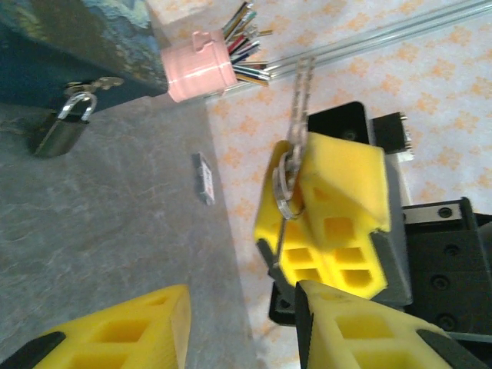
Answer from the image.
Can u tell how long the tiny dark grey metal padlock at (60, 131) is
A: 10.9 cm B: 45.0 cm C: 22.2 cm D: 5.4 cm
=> D
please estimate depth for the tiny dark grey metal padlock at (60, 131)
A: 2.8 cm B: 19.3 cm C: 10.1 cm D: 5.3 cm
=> B
